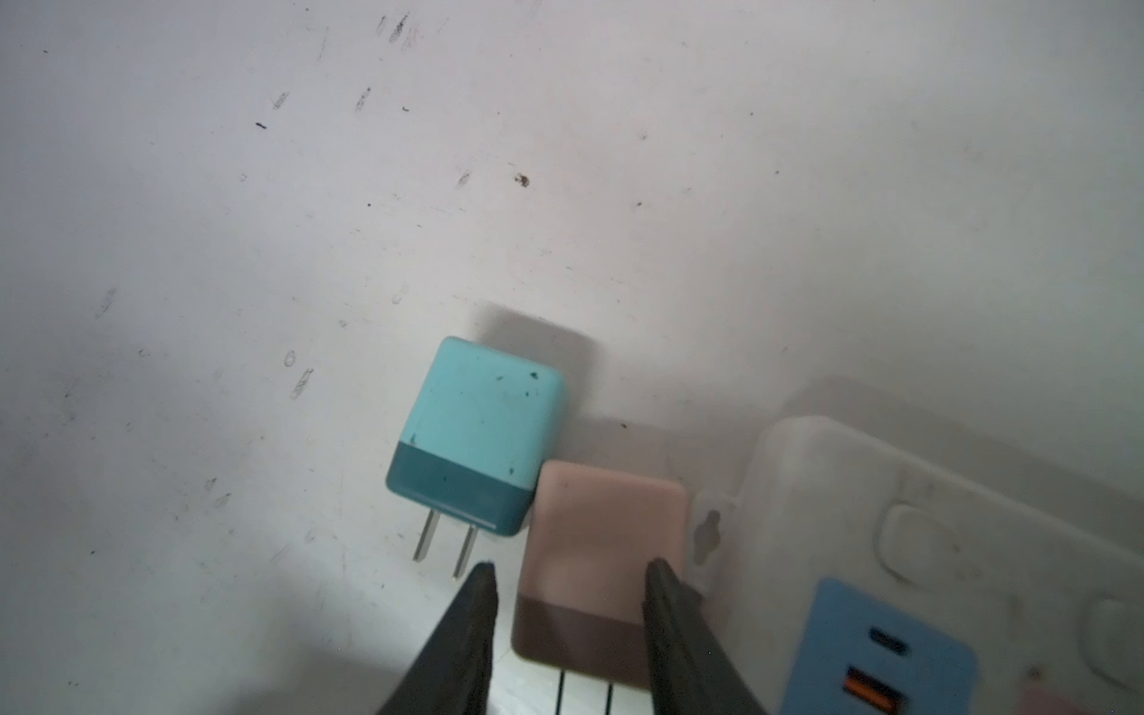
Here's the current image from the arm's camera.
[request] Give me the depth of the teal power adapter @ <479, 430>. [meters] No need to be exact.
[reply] 0.11
